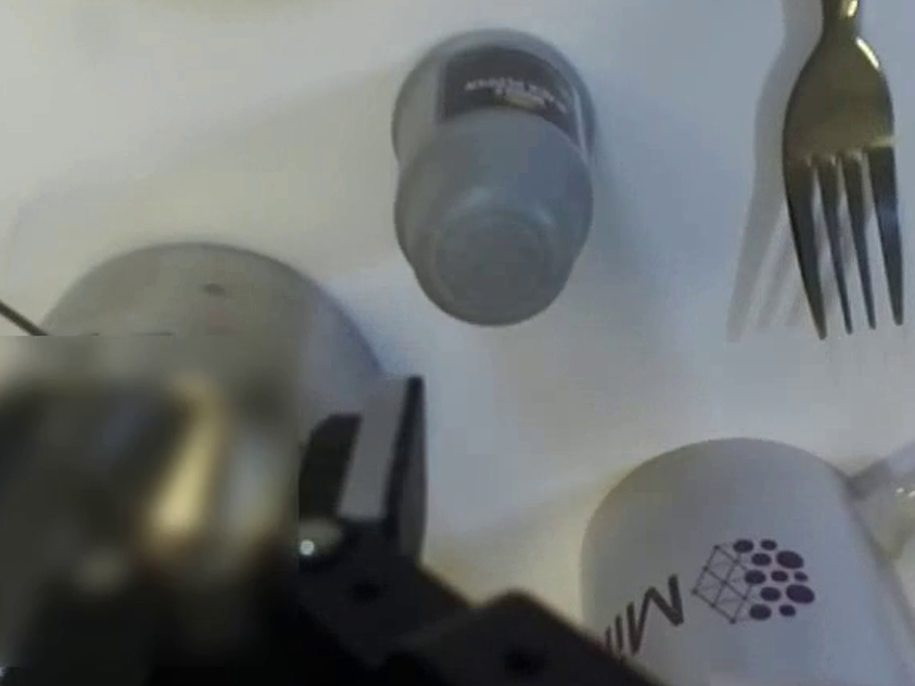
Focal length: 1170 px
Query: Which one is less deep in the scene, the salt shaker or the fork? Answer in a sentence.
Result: Weighing the salt shaker against the fork for camera distance, the nearer is the salt shaker.
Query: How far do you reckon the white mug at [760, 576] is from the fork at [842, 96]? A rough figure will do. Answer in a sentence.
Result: The vector from the white mug to the fork has a length of 4 inches.
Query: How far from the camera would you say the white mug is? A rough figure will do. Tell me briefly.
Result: The depth of the white mug is 9 inches.
